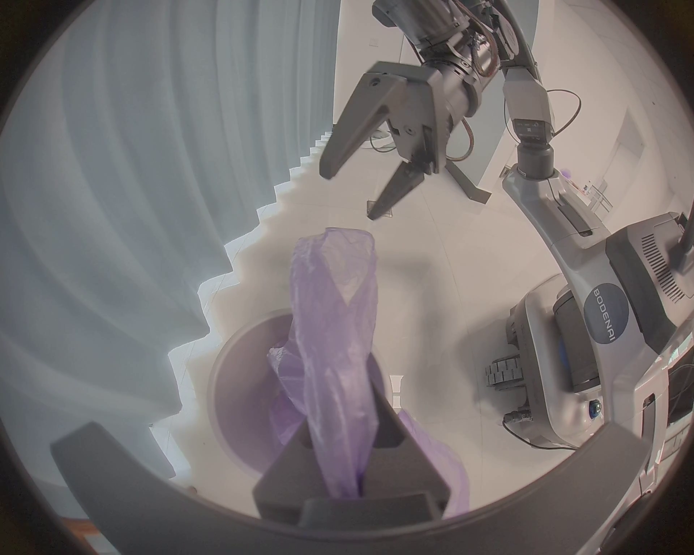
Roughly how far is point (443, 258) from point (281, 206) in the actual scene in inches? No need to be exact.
30 inches
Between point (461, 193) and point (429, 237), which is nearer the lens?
point (429, 237)
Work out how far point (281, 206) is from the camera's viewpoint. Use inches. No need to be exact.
32 inches
